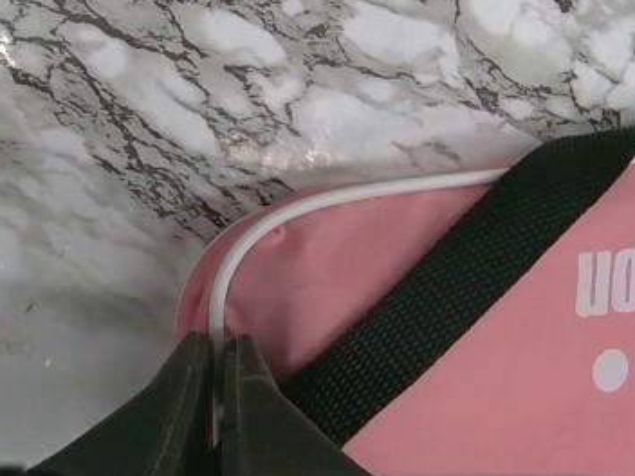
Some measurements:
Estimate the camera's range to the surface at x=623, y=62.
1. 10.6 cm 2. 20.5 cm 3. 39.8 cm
2.

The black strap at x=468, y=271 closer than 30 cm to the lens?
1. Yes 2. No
1.

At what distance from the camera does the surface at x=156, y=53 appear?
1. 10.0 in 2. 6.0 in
2.

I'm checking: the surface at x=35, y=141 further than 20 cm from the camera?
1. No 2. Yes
1.

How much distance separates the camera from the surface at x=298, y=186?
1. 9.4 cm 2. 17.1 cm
2.

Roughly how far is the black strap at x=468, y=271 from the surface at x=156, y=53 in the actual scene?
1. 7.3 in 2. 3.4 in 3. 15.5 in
2.

